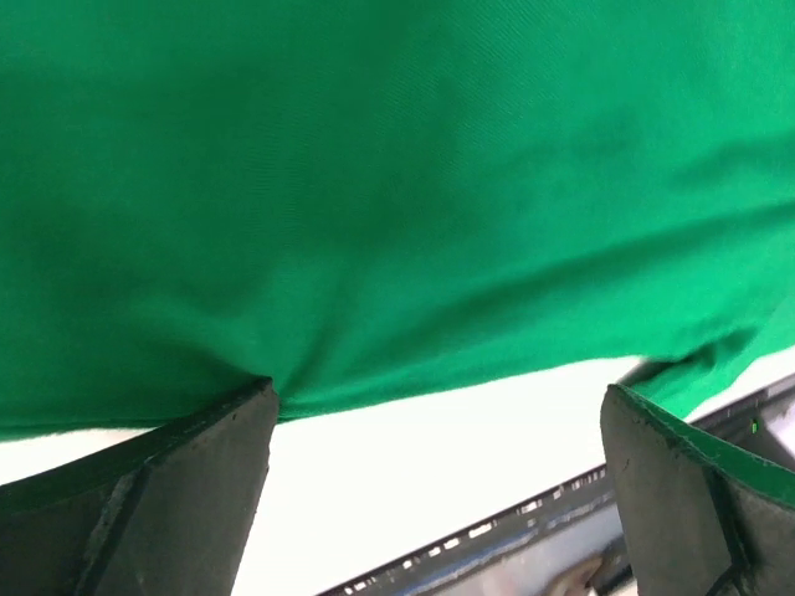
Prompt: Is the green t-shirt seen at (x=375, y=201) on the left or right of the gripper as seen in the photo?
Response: Left.

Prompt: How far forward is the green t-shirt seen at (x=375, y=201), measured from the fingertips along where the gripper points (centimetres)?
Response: 1.3 centimetres.

